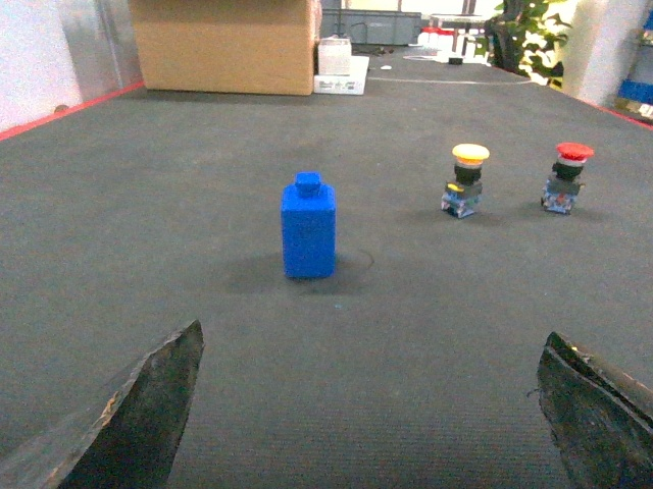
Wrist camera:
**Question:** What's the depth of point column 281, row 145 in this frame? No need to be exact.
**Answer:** 29 inches.

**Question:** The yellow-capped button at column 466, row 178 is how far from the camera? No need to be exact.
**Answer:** 19 inches.

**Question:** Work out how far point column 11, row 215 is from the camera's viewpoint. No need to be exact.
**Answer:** Close to 19 inches.

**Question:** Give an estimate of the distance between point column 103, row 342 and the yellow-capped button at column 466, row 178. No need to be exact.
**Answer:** Just about 16 inches.

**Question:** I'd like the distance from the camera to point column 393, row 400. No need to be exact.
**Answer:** Maybe 11 inches.

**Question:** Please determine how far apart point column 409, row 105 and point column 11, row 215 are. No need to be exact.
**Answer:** About 35 inches, straight-line.

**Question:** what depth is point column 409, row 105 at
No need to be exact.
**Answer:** Point column 409, row 105 sits about 42 inches away.

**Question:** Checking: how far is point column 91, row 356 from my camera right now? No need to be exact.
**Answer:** Looks like 12 inches.

